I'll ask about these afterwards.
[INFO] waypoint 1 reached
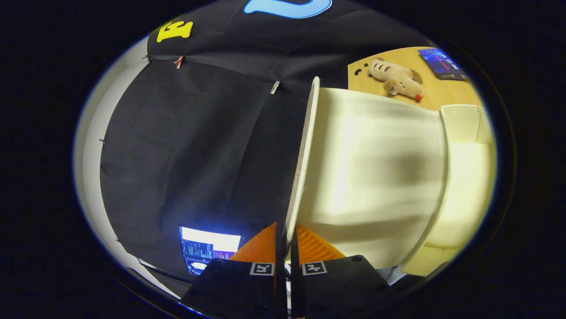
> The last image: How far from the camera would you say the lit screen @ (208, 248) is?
Roughly 534 mm
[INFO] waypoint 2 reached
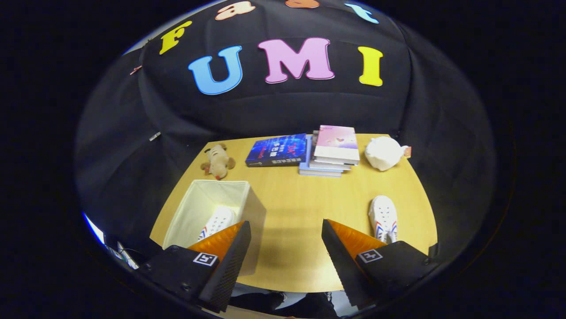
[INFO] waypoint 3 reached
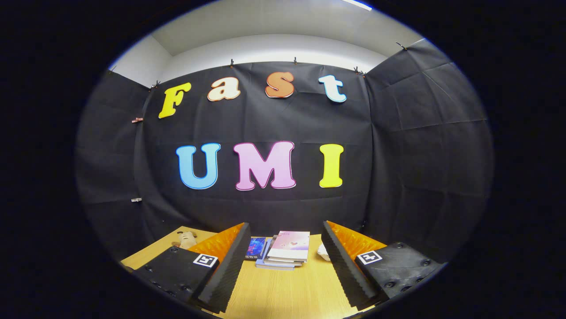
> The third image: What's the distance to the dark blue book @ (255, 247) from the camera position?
Roughly 545 mm
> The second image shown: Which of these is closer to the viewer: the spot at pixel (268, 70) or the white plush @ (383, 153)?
The white plush @ (383, 153)
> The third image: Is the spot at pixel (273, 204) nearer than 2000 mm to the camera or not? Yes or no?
Yes
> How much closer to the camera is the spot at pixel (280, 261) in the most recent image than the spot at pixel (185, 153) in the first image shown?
164 mm
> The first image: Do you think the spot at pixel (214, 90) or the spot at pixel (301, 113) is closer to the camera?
The spot at pixel (214, 90)
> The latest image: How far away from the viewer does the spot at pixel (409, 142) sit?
Roughly 622 mm
